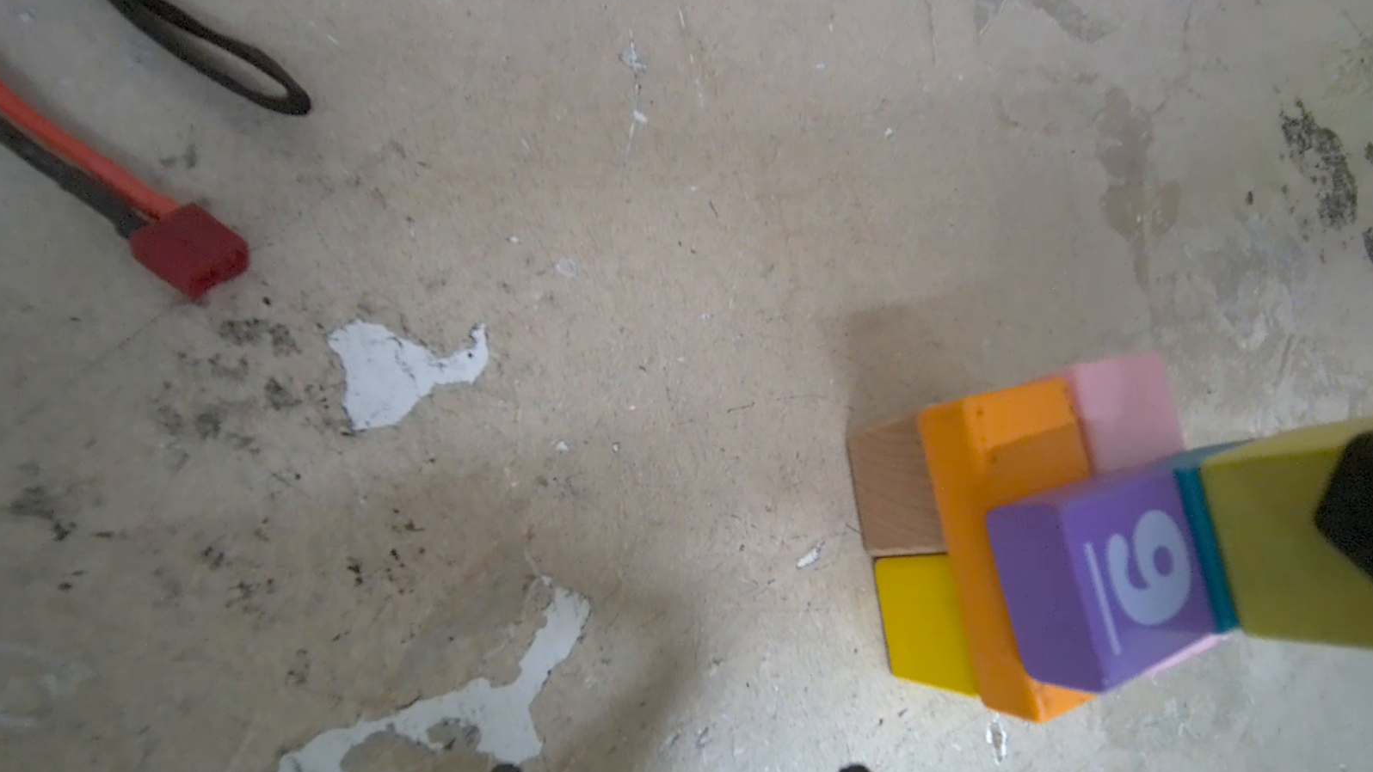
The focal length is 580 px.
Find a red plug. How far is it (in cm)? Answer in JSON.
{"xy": [187, 246], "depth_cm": 10.3}
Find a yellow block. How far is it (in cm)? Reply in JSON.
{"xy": [916, 579], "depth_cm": 13.4}
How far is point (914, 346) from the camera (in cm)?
16.5
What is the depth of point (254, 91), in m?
0.111
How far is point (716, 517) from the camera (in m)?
0.137
